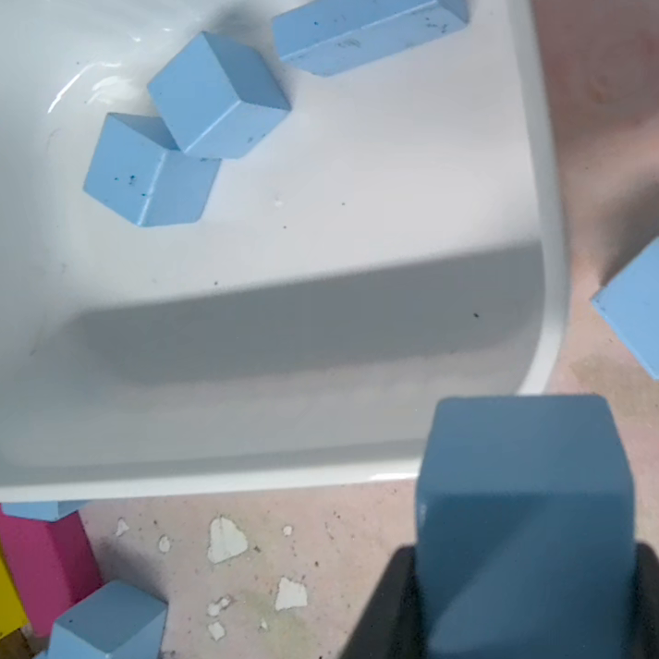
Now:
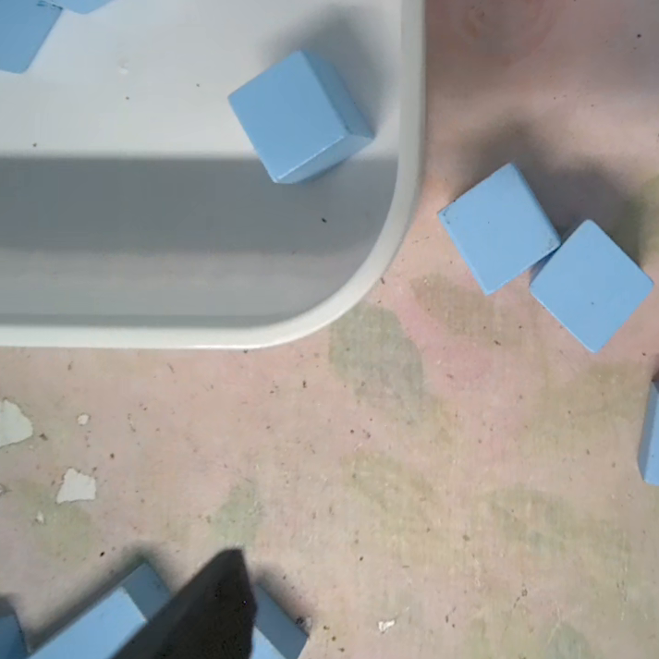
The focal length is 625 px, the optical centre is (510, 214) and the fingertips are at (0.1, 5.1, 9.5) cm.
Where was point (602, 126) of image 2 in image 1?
out of view
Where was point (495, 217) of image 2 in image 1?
[653, 295]
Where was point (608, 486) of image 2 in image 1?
out of view
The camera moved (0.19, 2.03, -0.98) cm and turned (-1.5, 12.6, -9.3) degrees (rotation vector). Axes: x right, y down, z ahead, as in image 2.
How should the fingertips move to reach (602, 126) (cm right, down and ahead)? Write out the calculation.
Same point in image 1: out of view, so can't triangulate
Estimated depth ≈ 22.8 cm
Right of the camera ≈ 3.3 cm
Down from the camera ≈ -3.0 cm
Offset = (right, down, depth) − fingertips = (3.3, -3.0, 22.8) − (0.1, 5.1, 9.5) = (3.2, -8.1, 13.3) cm
Would the fingertips close on that exact spot? no
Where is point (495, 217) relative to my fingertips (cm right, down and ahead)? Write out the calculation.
Same point in image 1: (653, 295)
Lens distortion: small
Corrected for the turn = (653, 295) rotated by (1.5, -12.6, 9.3) degrees = (500, 287)
Disparity in y = 287 − 217 = 70 px
Pixels from centre = 287 − 214 = 73 px
Depth = (focal length × move down − pixels from centre × move ahead) ÷ disparity = (625 × 2.03 − 73 × (-0.98)) ÷ 70 = (1268.75 − (-71.54)) ÷ 70 = 1340.29 ÷ 70 = 19.1 cm
Right of the camera = (x − centre x) × depth ÷ focal length = (495 − 510) × 19.1 ÷ 625 = -0.5 cm
Down from the camera = (y − centre y) × depth ÷ focal length = (217 − 214) × 19.1 ÷ 625 = 0.1 cm
Offset = (right, down, depth) − fingertips = (-0.5, 0.1, 19.1) − (0.1, 5.1, 9.5) = (-0.6, -5.0, 9.6) cm
Would the fingertips close on that exact spot? no
